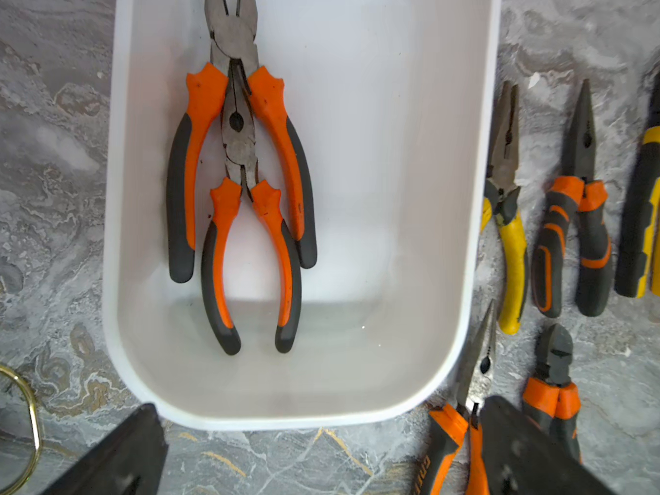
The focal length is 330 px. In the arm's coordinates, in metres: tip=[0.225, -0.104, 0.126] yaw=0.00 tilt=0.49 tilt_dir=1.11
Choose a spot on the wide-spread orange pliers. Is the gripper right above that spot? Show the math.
Wide-spread orange pliers: at (234, 88)
Where the gripper would land: (284, 316)
Offset right in the image ≈ -0.026 m
Offset up in the image ≈ 0.119 m
Image right, in the arm's axes = (cos(yaw), sin(yaw)) = (cos(0.00), sin(0.00)) = (1.000, 0.000)
Image up, in the arm's axes = (-sin(yaw), cos(yaw)) = (0.000, 1.000)
Move = offset right × image right + offset up × image up = -0.026 × (1.000, 0.000) + 0.119 × (0.000, 1.000) = (-0.026, 0.119) m
Goal = tip + move = (0.225, -0.104) + (-0.026, 0.119) = (0.199, 0.015) m
Length of the move = √((-0.026)² + 0.119²) = 0.122 m
Lined up (within 0.02 m)? 0.122 ≥ 0.02, so no
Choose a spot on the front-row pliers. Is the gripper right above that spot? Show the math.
Front-row pliers: at (578, 196)
Where the gripper would land: (284, 316)
Offset right in the image ≈ 0.207 m
Offset up in the image ≈ 0.065 m
Image right, in the arm's axes = (cos(yaw), sin(yaw)) = (cos(0.00), sin(0.00)) = (1.000, 0.000)
Image up, in the arm's axes = (-sin(yaw), cos(yaw)) = (0.000, 1.000)
Move = offset right × image right + offset up × image up = 0.207 × (1.000, 0.000) + 0.065 × (0.000, 1.000) = (0.207, 0.065) m
Goal = tip + move = (0.225, -0.104) + (0.207, 0.065) = (0.432, -0.039) m
Length of the move = √(0.207² + 0.065²) = 0.217 m
Lined up (within 0.02 m)? 0.217 ≥ 0.02, so no
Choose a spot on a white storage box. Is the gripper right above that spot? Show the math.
White storage box: at (376, 38)
Where the gripper would land: (284, 316)
Offset right in the image ≈ 0.062 m
Offset up in the image ≈ 0.158 m
Image right, in the arm's axes = (cos(yaw), sin(yaw)) = (cos(0.00), sin(0.00)) = (1.000, 0.000)
Image up, in the arm's axes = (-sin(yaw), cos(yaw)) = (0.000, 1.000)
Move = offset right × image right + offset up × image up = 0.062 × (1.000, 0.000) + 0.158 × (0.000, 1.000) = (0.062, 0.158) m
Goal = tip + move = (0.225, -0.104) + (0.062, 0.158) = (0.287, 0.054) m
Length of the move = √(0.062² + 0.158²) = 0.170 m
Lined up (within 0.02 m)? 0.170 ≥ 0.02, so no
